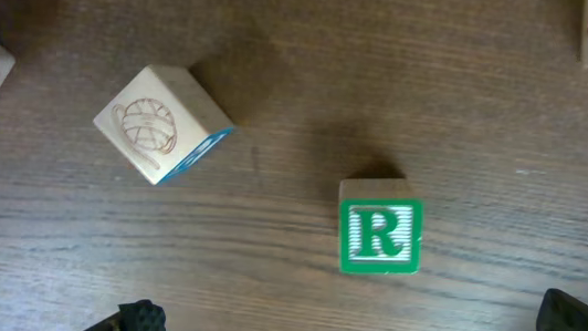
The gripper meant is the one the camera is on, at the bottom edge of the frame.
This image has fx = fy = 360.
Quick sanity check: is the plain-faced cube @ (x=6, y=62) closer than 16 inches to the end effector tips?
yes
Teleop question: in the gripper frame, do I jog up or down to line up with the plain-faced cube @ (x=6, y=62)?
up
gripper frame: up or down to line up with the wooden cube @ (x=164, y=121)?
up
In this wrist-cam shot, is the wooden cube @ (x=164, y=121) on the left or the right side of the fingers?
left
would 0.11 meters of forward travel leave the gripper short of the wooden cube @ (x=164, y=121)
no
